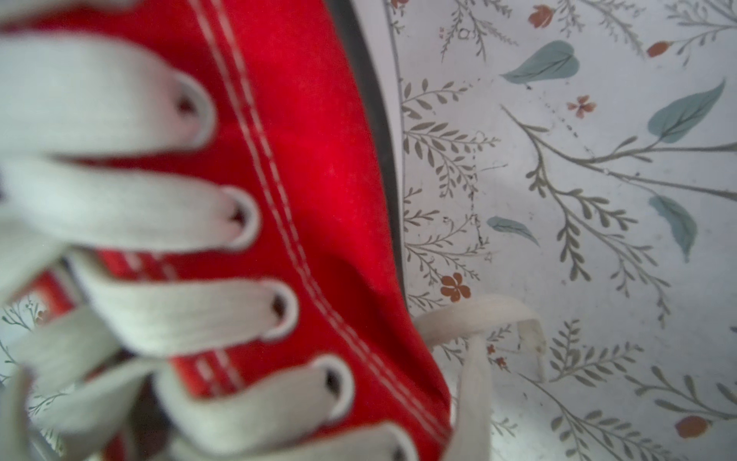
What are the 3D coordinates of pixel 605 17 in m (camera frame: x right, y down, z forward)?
(0.117, -0.094, 0.125)

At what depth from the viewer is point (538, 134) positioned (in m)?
0.128

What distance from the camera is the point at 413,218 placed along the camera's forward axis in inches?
5.51

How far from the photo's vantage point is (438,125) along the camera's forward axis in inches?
5.55

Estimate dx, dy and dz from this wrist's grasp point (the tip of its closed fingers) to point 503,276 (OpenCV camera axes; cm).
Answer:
(6.7, -2.8, 3.1)

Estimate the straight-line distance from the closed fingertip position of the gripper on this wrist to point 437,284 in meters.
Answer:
0.058

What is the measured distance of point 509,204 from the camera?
0.128m

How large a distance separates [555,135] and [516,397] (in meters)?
0.118

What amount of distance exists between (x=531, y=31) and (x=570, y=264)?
0.366 ft

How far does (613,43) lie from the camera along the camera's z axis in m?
0.123

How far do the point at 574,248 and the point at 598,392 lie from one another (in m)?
0.059

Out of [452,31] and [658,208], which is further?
[452,31]

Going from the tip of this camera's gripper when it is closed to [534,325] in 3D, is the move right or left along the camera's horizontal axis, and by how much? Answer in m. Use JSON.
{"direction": "right", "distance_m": 0.078}

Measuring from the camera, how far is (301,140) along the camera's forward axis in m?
0.056

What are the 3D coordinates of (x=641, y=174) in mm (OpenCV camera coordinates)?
(125, -21, 116)

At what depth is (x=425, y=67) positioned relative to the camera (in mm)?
146

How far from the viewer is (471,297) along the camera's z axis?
0.423 ft

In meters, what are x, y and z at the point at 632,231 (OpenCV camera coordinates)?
(0.119, 0.002, 0.115)

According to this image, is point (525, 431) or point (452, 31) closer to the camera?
point (525, 431)

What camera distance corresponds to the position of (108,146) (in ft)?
0.139

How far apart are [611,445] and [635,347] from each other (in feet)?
0.132

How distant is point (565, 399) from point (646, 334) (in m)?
0.043

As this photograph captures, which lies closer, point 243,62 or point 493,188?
point 243,62

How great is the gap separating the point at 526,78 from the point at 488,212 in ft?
0.220

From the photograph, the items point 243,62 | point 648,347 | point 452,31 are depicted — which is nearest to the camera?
point 243,62

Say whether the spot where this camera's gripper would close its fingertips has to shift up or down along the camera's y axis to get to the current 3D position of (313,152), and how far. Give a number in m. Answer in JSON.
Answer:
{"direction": "up", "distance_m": 0.066}

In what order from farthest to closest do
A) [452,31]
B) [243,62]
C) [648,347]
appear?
[452,31] > [648,347] > [243,62]
